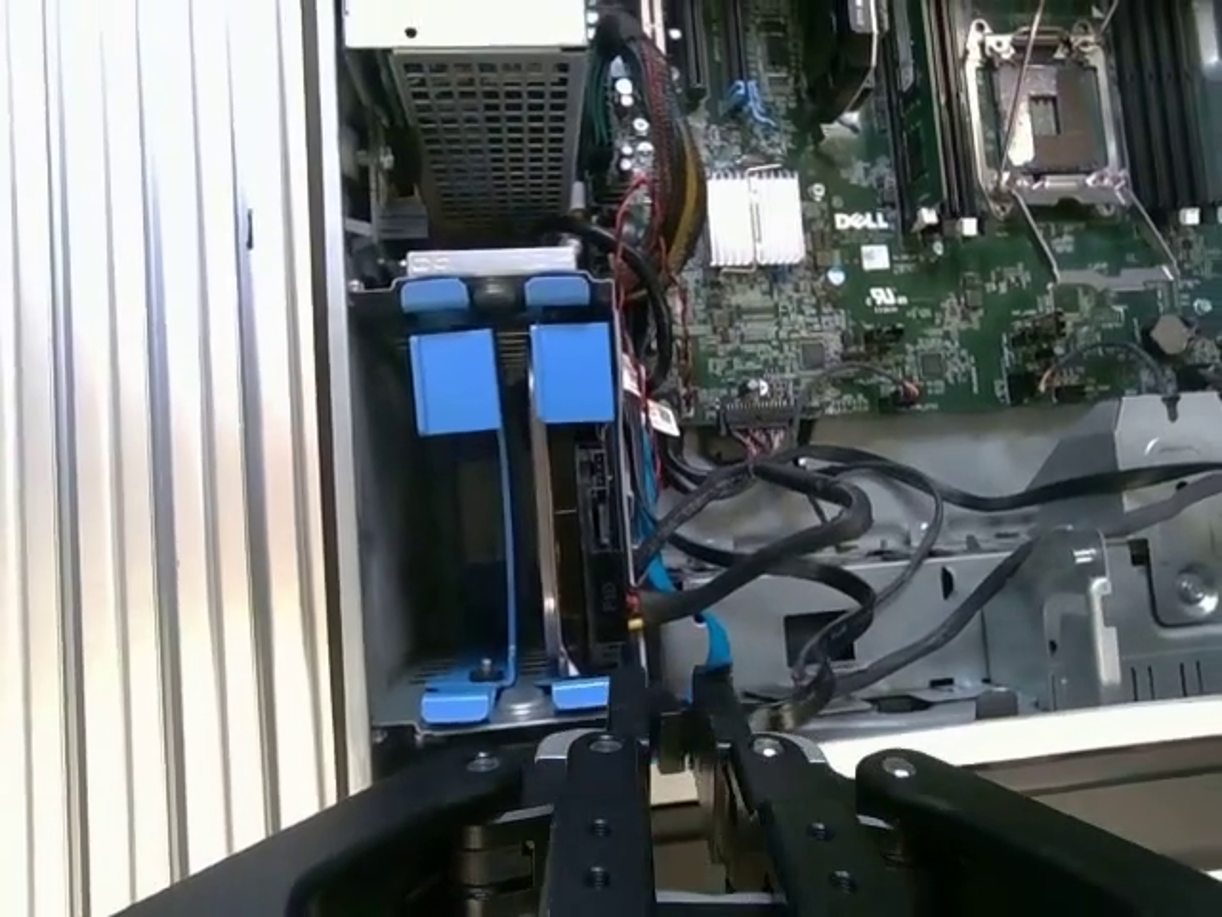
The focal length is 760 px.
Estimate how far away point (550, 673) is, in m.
0.198
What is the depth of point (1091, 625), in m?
0.207
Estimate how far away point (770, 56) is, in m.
0.358
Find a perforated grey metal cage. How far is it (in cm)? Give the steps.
Location: (493, 115)
Edge pixels: (419, 142), (577, 142)
Size in pixels = 577 - 419 = 158 px
Physical size ≈ 5.0 cm
Depth = focal length * physical size / size in pixels = 760 * 5.0 / 158 = 24.1 cm
